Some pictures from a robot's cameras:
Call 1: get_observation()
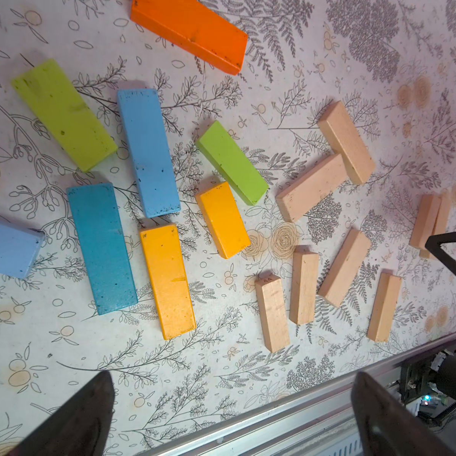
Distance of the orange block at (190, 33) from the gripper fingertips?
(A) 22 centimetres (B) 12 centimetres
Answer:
(A) 22 centimetres
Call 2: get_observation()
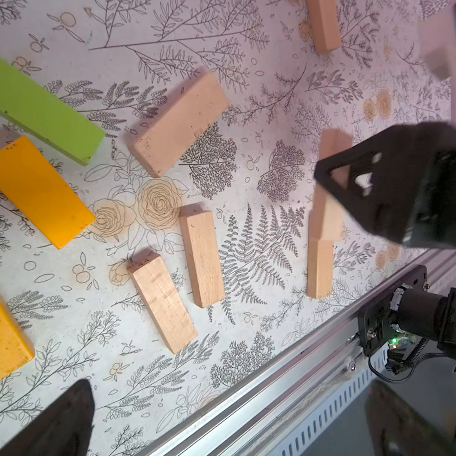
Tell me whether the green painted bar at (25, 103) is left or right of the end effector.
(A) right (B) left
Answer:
(B) left
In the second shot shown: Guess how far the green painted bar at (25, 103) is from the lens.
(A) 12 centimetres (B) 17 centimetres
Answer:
(B) 17 centimetres
